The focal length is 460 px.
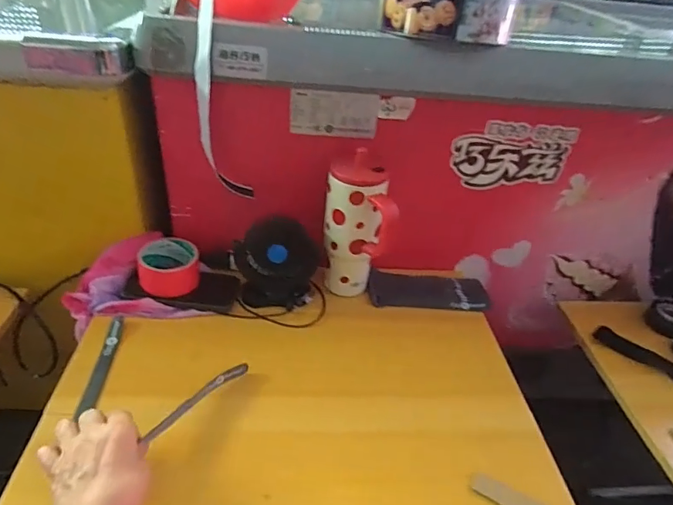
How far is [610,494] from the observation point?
1.005m

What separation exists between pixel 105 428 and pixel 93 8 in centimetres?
209.9

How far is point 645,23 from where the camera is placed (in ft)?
7.322

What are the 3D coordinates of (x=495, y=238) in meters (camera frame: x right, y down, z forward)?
(0.283, -0.025, 0.814)

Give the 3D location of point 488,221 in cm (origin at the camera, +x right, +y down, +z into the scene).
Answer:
(26.1, -5.2, 78.6)

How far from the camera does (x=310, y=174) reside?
762mm

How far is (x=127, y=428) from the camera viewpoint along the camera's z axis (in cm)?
42.6

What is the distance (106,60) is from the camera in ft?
1.957

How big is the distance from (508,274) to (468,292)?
0.144m

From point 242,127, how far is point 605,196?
1.974 feet

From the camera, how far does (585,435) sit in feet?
3.849

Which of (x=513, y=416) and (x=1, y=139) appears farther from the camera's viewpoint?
(x=1, y=139)

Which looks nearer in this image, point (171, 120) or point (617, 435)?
point (171, 120)

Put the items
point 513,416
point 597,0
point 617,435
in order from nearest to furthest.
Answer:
point 513,416
point 617,435
point 597,0

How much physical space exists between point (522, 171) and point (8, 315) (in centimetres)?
84.9

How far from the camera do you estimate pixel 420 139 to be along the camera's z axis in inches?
26.89

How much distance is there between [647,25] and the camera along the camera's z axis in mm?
2233

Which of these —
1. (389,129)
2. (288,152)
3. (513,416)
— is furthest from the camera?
(288,152)

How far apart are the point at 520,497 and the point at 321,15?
2.084 m

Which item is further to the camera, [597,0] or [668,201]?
[597,0]

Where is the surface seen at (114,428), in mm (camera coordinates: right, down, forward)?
(-204, 161, 420)

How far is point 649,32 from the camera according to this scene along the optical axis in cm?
225.9

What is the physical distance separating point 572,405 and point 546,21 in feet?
5.624
